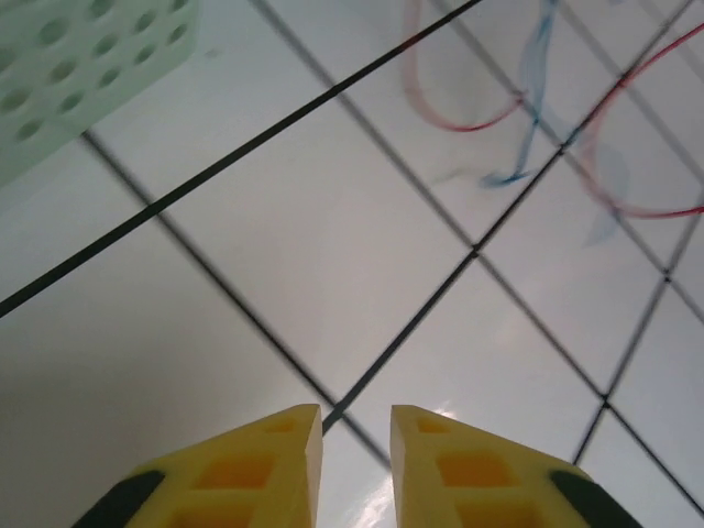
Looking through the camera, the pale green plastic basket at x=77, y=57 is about 12 cm away.
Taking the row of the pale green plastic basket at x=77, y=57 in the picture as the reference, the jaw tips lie below it.
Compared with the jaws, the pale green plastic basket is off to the left.
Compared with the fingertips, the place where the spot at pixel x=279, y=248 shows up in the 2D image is higher.
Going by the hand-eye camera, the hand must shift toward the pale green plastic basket up.
